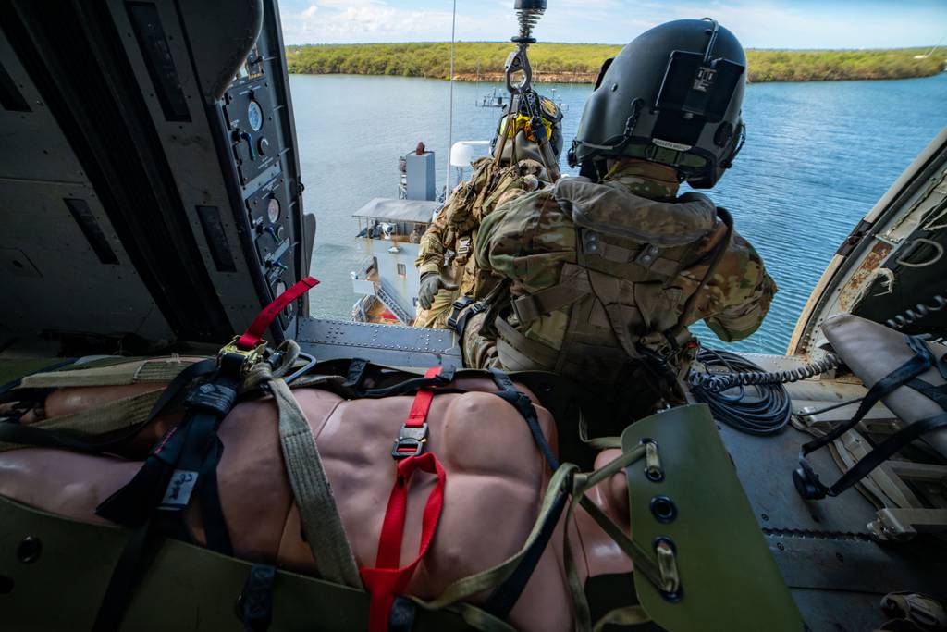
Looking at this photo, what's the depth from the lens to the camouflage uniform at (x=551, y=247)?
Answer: The camouflage uniform at (x=551, y=247) sits about 30.6 inches away.
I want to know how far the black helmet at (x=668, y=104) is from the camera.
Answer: 29.3 inches.
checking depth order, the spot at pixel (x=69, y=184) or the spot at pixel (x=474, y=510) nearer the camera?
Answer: That would be the spot at pixel (x=474, y=510).
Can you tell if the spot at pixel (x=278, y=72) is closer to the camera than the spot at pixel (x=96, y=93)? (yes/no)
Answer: No
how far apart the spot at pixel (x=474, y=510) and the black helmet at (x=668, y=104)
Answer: The distance is about 24.3 inches.
